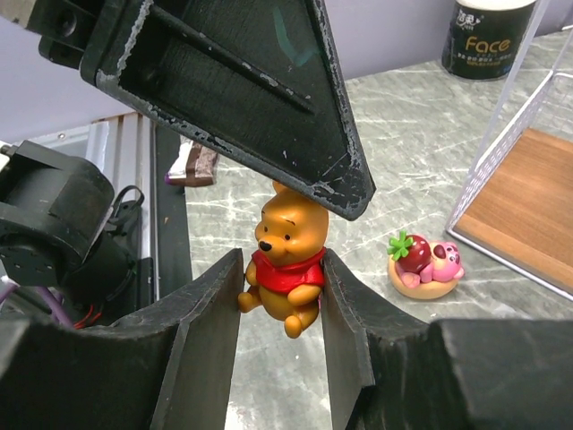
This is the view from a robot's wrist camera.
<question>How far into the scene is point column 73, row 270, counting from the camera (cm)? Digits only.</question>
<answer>26.6</answer>
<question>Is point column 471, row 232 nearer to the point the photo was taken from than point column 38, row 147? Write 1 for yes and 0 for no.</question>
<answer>0</answer>
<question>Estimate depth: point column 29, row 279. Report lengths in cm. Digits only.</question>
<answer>25.8</answer>
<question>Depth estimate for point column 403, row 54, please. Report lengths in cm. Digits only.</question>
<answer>57.4</answer>
